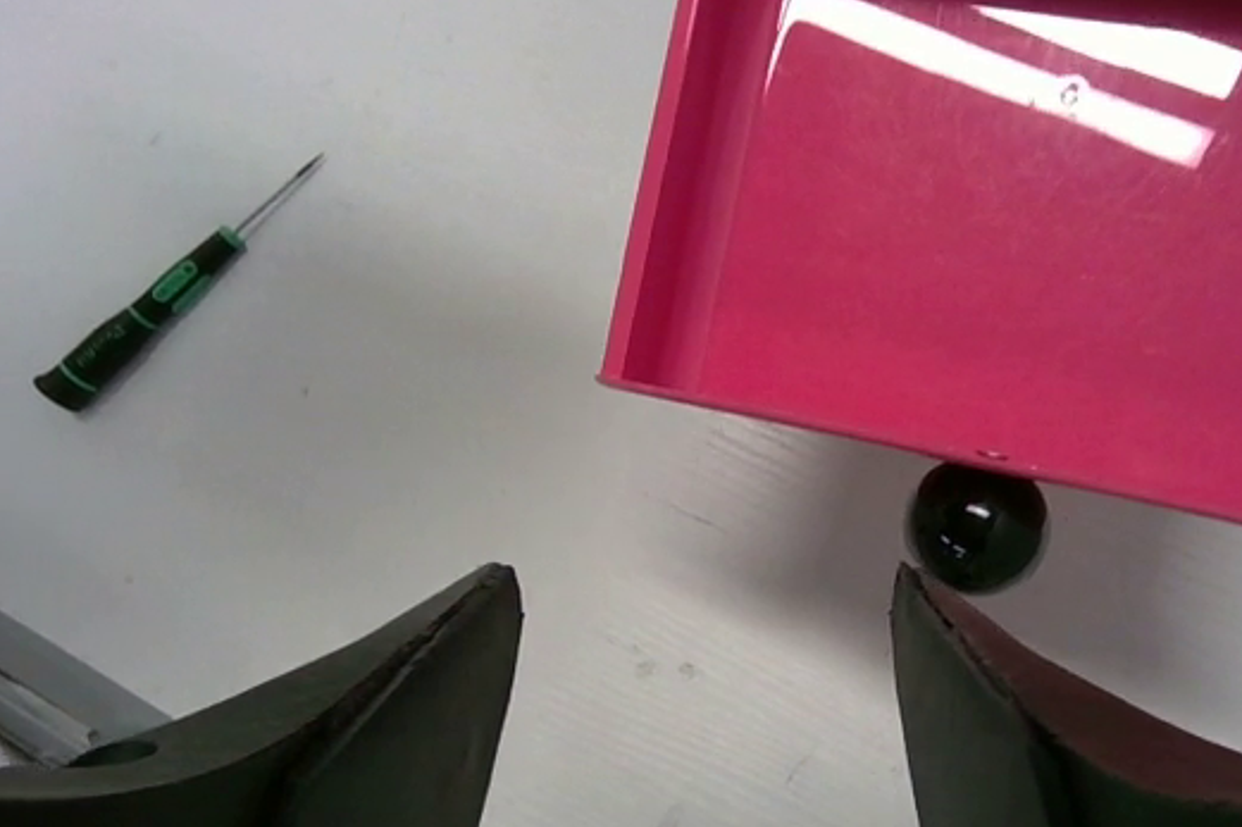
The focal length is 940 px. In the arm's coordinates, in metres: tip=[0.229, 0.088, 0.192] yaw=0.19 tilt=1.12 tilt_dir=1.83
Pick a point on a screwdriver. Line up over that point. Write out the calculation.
Screwdriver: pixel (72, 384)
Going straight down, the gripper lands at: (805, 650)
Offset right in the image ≈ -0.294 m
Offset up in the image ≈ 0.105 m
Image right, in the arm's axes = (cos(yaw), sin(yaw)) = (cos(0.19), sin(0.19)) = (0.982, 0.189)
Image up, in the arm's axes = (-sin(yaw), cos(yaw)) = (-0.189, 0.982)
Move = offset right × image right + offset up × image up = -0.294 × (0.982, 0.189) + 0.105 × (-0.189, 0.982) = (-0.309, 0.048) m
Target = tip + move = (0.229, 0.088) + (-0.309, 0.048) = (-0.080, 0.136) m
Distance to move = √((-0.309)² + 0.048²) = 0.313 m
Already lined up (within 0.02 m)? 0.313 ≥ 0.02, so no
